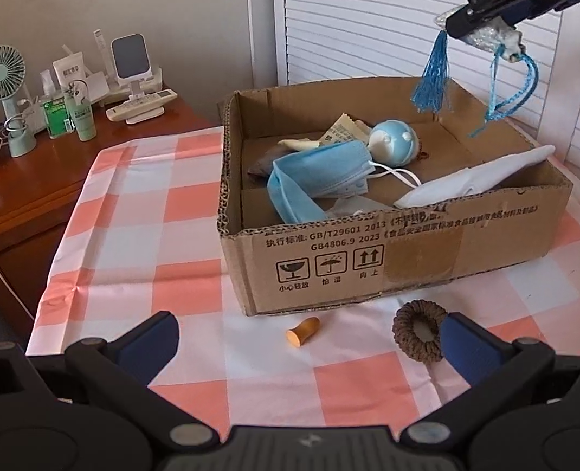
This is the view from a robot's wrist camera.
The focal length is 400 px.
Of the small green fan @ (1, 72) and the cardboard box @ (423, 246), which sits deeper in the scene?
small green fan
What distance is point (300, 129) from the camera at? Measure in cm. Leave out the unit.
45.3
camera to point (270, 25) distance pls
Measure in cm. Leave out the unit.
96.5
how much deeper in the frame is point (113, 95) than the checked tabletop @ (141, 202)
Measure in cm. Leave out the unit.
35.6
From this vantage point, how far off is point (64, 247)? Measure in cm. Leave out the unit.
35.2
Estimate depth: point (389, 152). Measure in cm. Leave out the unit.
35.8
Say how much deeper point (266, 55) sits than point (537, 347). Measure in cm. Leave out the unit.
93.1
Length of the straight line joining the cardboard box @ (423, 246) and the small green fan @ (1, 72)? Measure in cm. Leave out the unit.
73.7
